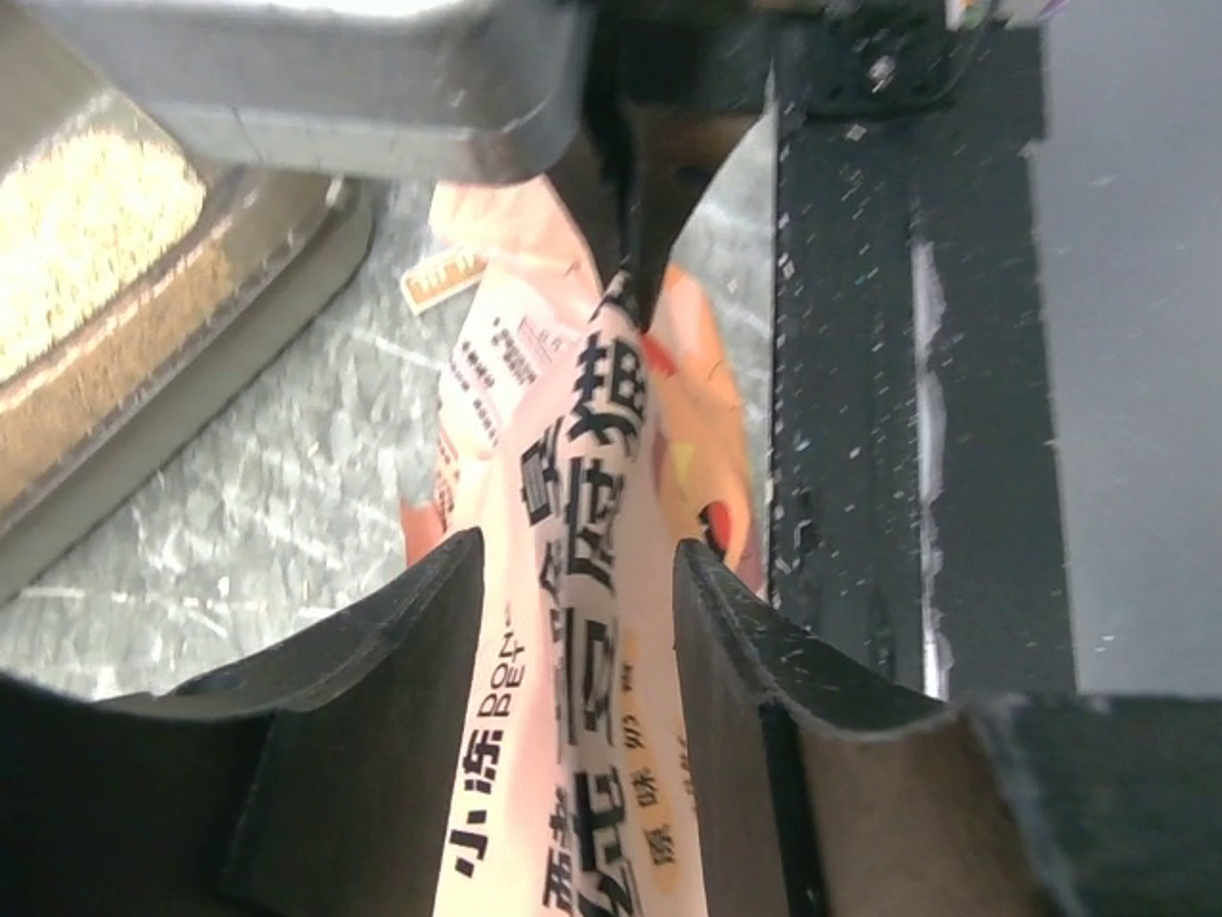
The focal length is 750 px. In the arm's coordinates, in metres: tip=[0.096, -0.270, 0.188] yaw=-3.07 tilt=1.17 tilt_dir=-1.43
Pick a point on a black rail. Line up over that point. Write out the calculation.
Black rail: at (860, 383)
Where the gripper would land: (585, 558)
Gap right in the picture ≈ 0.089 m
Gap up in the picture ≈ 0.104 m
Picture right, in the arm's axes = (cos(yaw), sin(yaw)) = (cos(-3.07), sin(-3.07)) = (-0.997, -0.072)
Picture up, in the arm's axes = (-sin(yaw), cos(yaw)) = (0.072, -0.997)
Move = gap right × picture right + gap up × picture up = 0.089 × (-0.997, -0.072) + 0.104 × (0.072, -0.997) = (-0.081, -0.110) m
New position = tip + move = (0.096, -0.270) + (-0.081, -0.110) = (0.015, -0.380) m
Length of the move = √((-0.081)² + (-0.110)²) = 0.137 m
Already lined up (within 0.02 m)? 0.137 ≥ 0.02, so no
